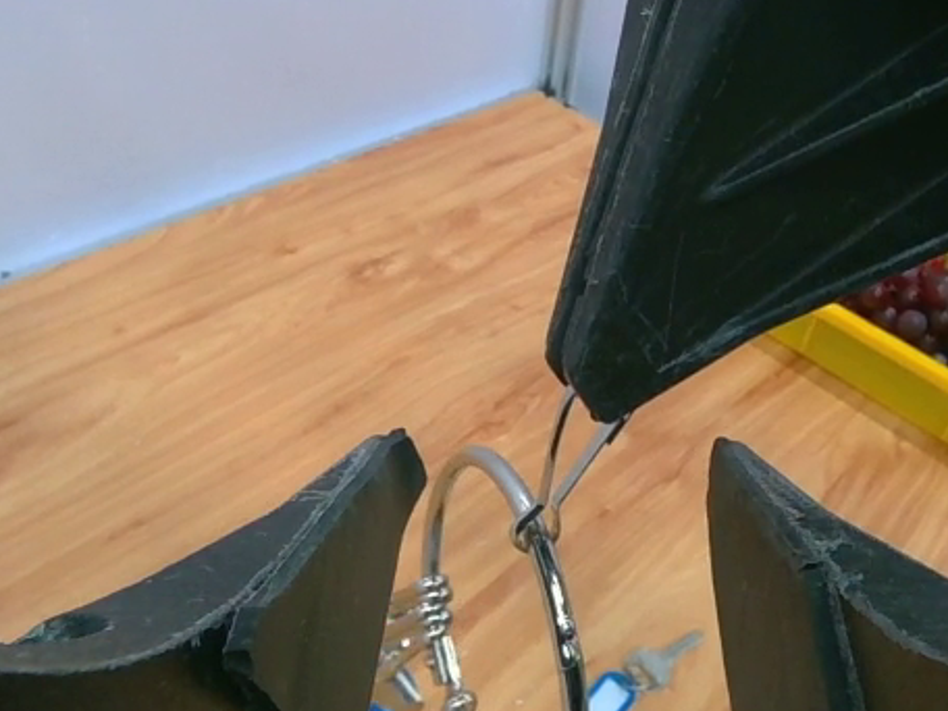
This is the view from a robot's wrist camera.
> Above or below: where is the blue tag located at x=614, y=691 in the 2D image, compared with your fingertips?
Below
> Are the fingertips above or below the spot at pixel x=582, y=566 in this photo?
Above
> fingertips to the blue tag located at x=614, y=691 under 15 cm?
No
